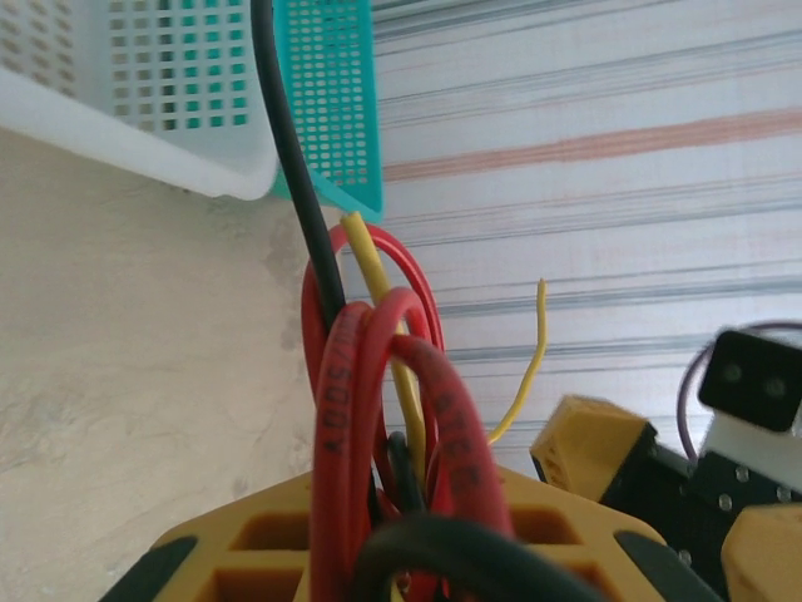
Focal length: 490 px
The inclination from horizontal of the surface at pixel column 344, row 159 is 79°.
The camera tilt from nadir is 78°.
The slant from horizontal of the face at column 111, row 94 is 69°.
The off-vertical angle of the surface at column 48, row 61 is 89°.
